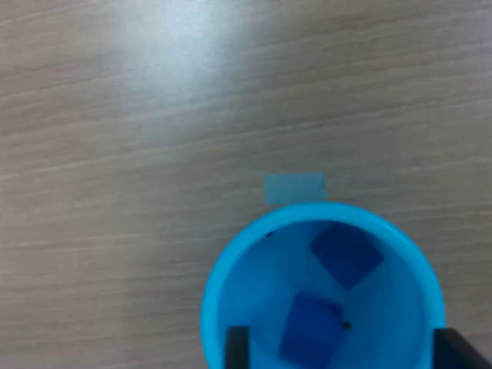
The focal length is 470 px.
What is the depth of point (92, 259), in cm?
27.3
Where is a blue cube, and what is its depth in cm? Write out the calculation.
Position in the image: (344, 249)
Edge pixels: (327, 230), (368, 274)
Span in pixels = √((368 − 327)² + (274 − 230)²) = 60 px
True span ≈ 3.2 cm
Depth = focal length × true span / span in pixels = 470 × 3.2 / 60 = 25.1 cm
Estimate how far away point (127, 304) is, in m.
0.274
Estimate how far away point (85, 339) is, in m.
0.278
